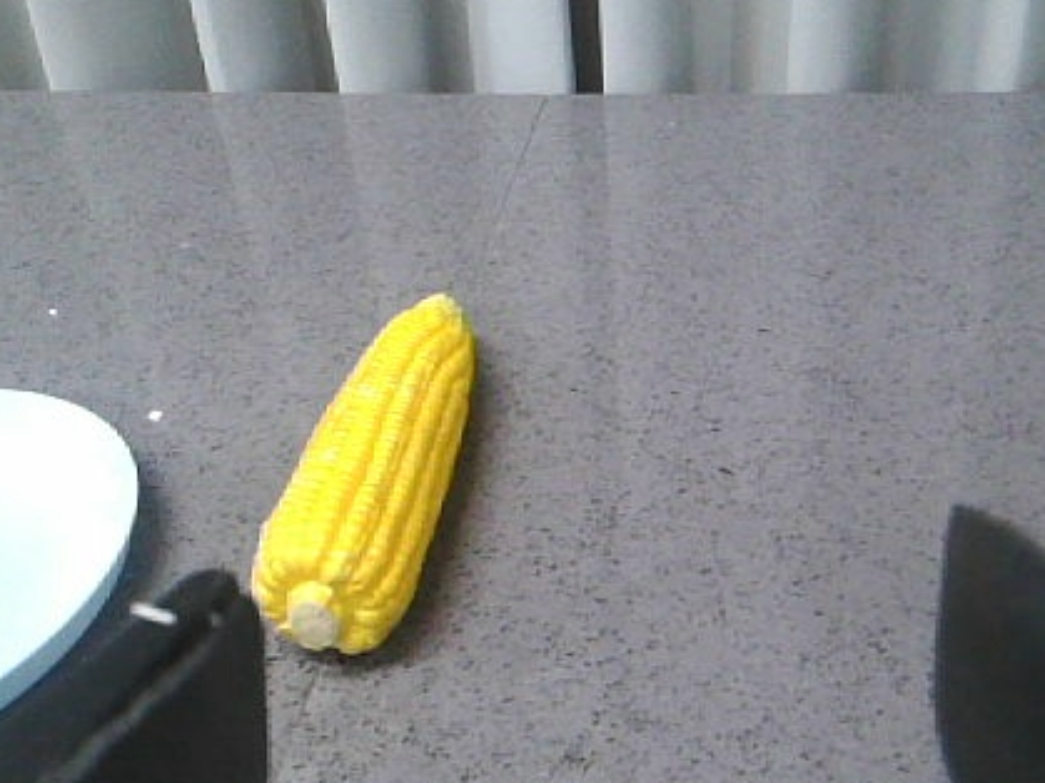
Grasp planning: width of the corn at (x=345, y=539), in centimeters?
approx. 4.7 centimeters
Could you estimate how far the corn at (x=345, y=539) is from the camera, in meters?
approx. 0.364 meters
